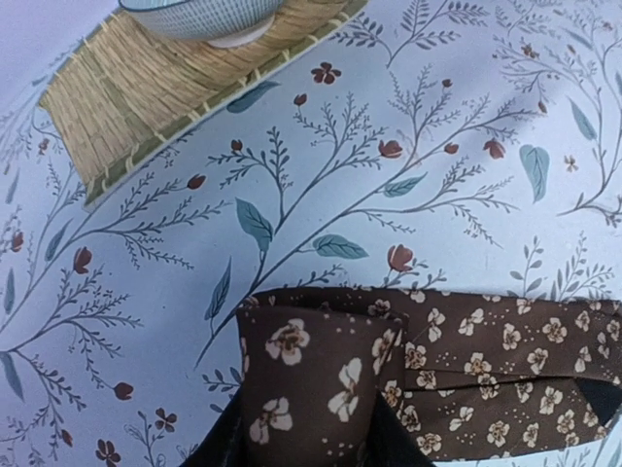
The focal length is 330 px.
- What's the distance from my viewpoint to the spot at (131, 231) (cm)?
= 15.6
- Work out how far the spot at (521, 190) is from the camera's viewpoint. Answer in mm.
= 139
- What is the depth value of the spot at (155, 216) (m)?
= 0.156
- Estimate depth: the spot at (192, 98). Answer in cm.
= 15.2
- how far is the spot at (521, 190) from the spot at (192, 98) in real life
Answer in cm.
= 17.0
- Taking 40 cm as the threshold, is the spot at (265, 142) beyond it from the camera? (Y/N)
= N
